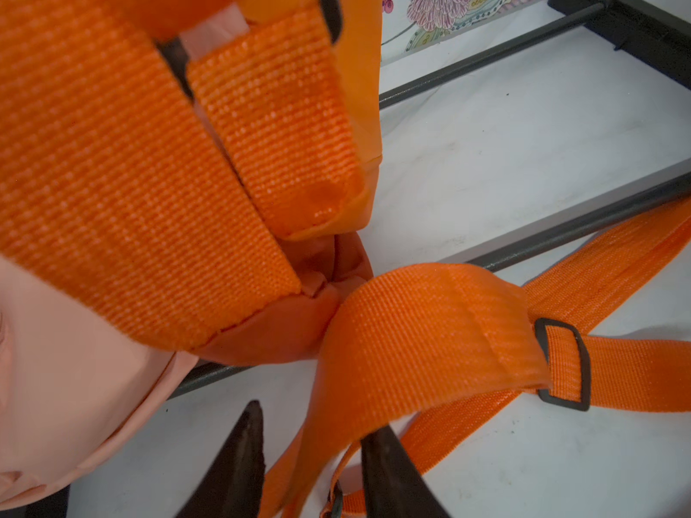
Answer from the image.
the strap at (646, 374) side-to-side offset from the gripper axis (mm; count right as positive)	182
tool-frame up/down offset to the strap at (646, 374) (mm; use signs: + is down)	39
